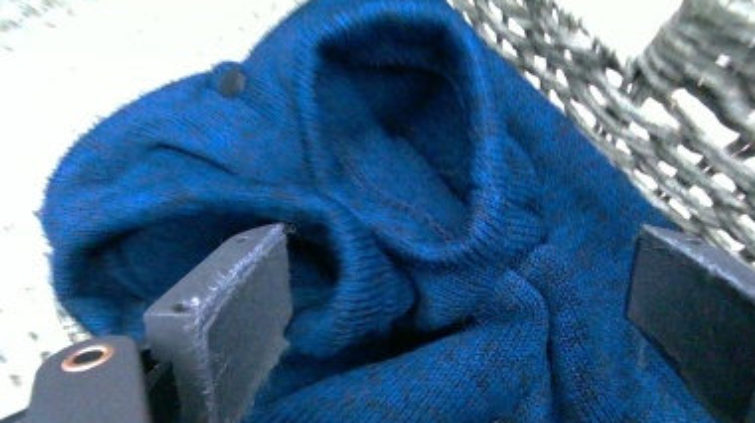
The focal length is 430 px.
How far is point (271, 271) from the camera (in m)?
0.086
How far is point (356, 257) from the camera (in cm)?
10.5
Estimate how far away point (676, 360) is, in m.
0.082
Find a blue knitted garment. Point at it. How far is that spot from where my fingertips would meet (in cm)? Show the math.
Where the fingertips would meet: at (458, 249), depth ≈ 11.4 cm
Blue knitted garment: at (384, 141), depth ≈ 13.0 cm
Forward = object depth − fingertip depth = 13.0 − 11.4 = 1.6 cm
Right of the fingertips ≈ -2.1 cm
Down from the fingertips ≈ -3.1 cm
Distance = √(forward² + right² + down²) = √(1.6² + (-2.1)² + (-3.1)²) = 4.1 cm
